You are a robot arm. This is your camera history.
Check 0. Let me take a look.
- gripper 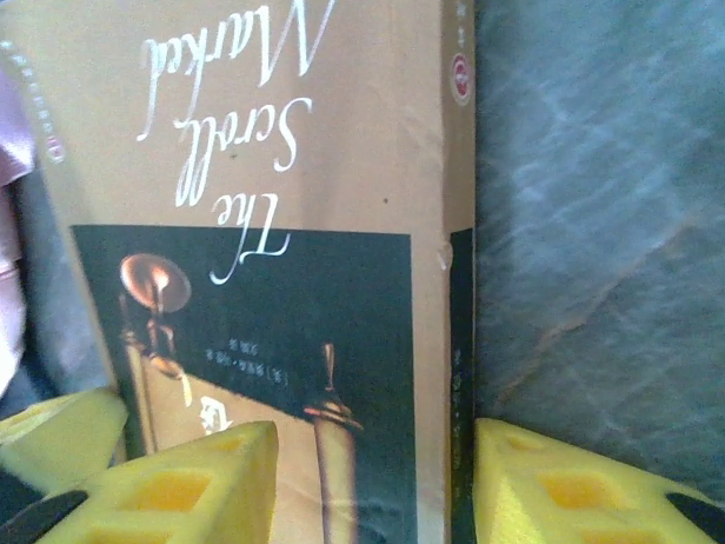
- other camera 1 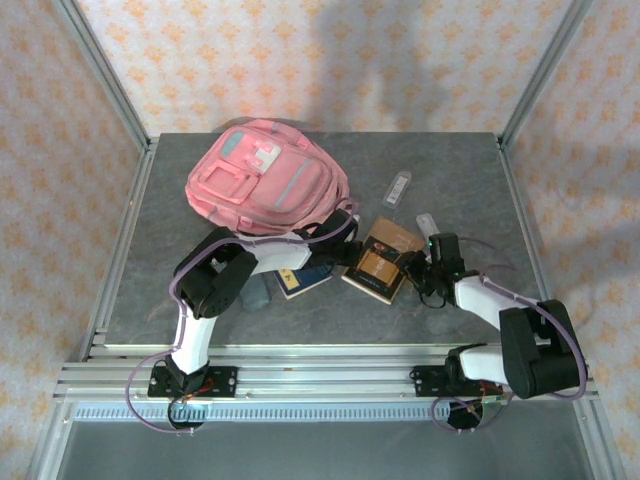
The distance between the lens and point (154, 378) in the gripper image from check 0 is 15.2 cm.
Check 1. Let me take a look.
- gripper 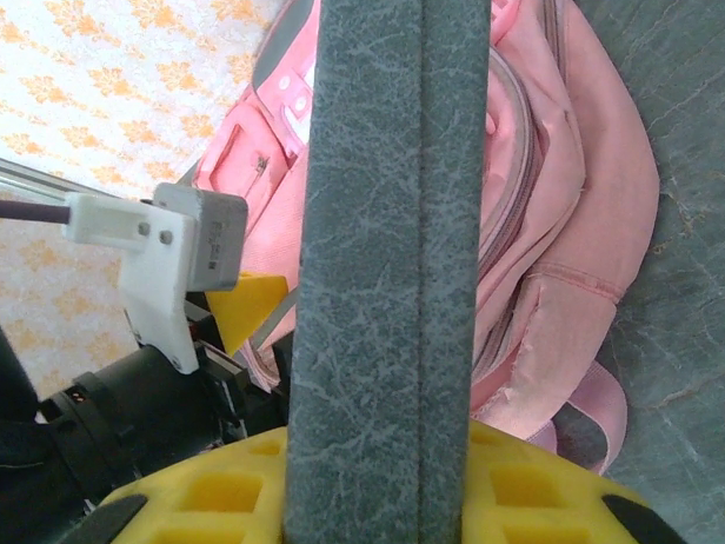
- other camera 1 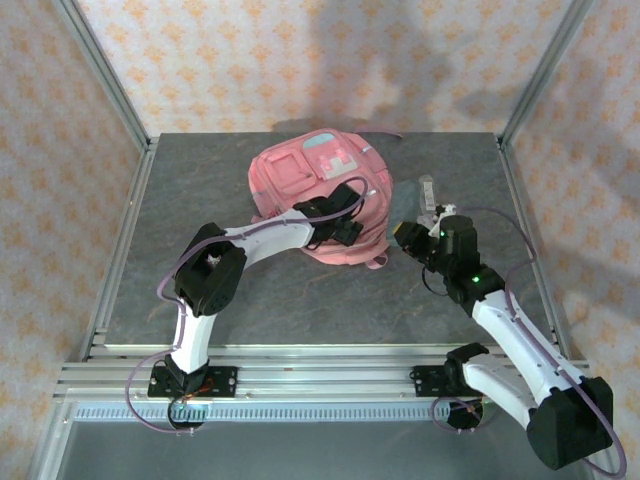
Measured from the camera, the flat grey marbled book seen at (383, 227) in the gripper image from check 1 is 6.3 cm away.
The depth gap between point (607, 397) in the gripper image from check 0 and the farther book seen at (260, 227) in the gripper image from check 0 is 2.5 cm.
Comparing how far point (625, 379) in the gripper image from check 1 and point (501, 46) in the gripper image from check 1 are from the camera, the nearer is point (625, 379) in the gripper image from check 1.
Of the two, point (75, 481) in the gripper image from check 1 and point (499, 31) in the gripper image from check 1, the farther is point (499, 31) in the gripper image from check 1.
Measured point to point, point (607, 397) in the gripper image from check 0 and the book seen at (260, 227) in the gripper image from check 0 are 7.5 cm apart.
